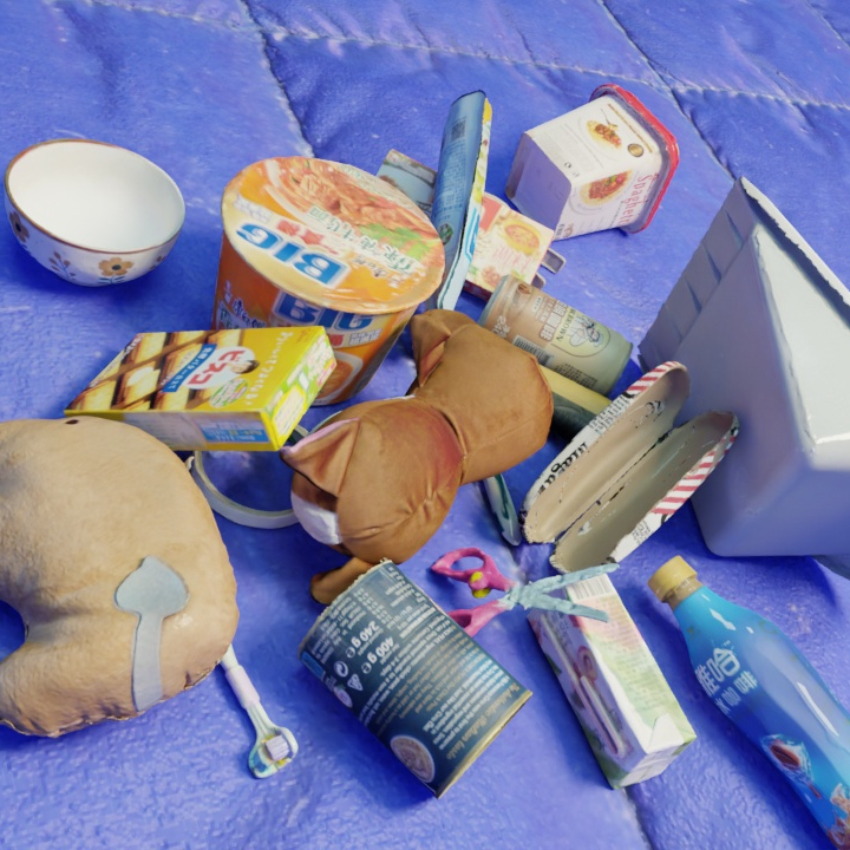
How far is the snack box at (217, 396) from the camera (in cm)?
64.8
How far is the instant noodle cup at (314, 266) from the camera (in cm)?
73.8
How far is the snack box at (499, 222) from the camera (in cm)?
88.9
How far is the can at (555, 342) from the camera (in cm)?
84.7
